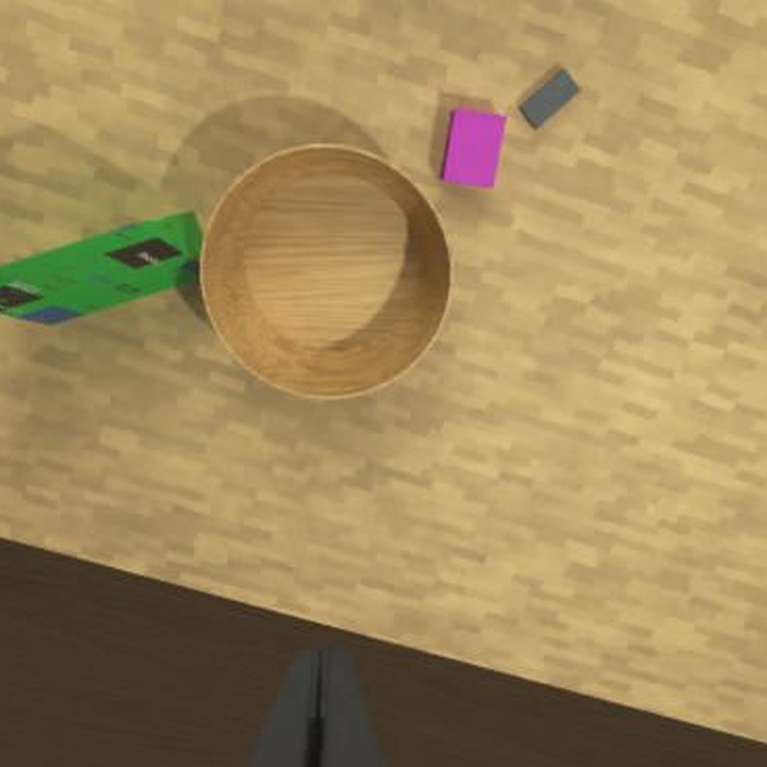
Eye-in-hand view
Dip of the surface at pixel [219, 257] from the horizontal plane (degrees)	78 degrees
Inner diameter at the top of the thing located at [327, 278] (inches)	6 inches
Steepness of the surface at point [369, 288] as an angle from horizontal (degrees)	0 degrees
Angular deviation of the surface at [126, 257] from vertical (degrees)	20 degrees
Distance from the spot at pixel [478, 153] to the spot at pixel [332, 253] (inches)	5 inches
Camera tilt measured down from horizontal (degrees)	73 degrees
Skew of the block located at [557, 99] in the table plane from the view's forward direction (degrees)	52 degrees
